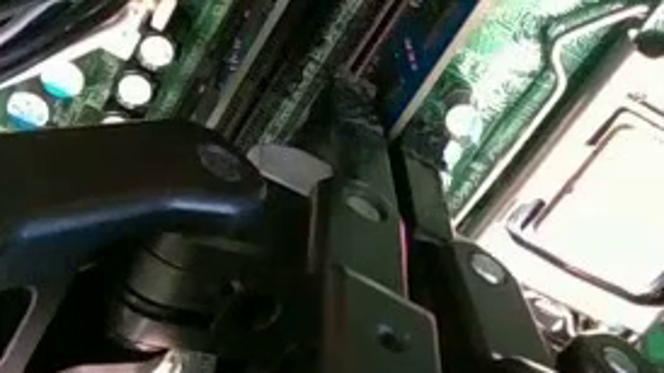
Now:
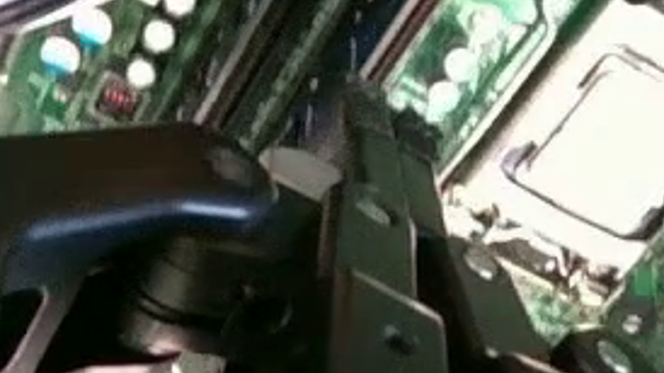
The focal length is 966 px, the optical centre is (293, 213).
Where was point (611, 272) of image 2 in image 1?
[624, 334]
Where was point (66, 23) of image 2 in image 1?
[32, 80]
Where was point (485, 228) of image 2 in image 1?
hidden
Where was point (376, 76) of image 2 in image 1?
hidden
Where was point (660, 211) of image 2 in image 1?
out of view
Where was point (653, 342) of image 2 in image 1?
out of view
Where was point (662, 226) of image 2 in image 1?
out of view
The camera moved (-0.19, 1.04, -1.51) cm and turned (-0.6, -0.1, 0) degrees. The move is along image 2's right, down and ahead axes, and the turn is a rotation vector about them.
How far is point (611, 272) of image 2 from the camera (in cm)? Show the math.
Match in image 1: (624, 334)
Lens distortion: small
Corrected for the turn = (624, 334) rotated by (0.6, 0.1, 0) degrees = (625, 324)
Parallax in y = 324 − 272 = 52 px
Pixels from centre = 324 − 213 = 111 px
Depth = (focal length × move down − pixels from centre × move ahead) / parallax = (966 × 1.04 − 111 × (-1.51)) / 52 = (1004.64 − (-167.61)) / 52 = 1172.25 / 52 = 22.5 cm
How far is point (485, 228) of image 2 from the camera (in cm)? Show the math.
Match in image 1: hidden, so can't triangulate
Depth ≈ 21.4 cm
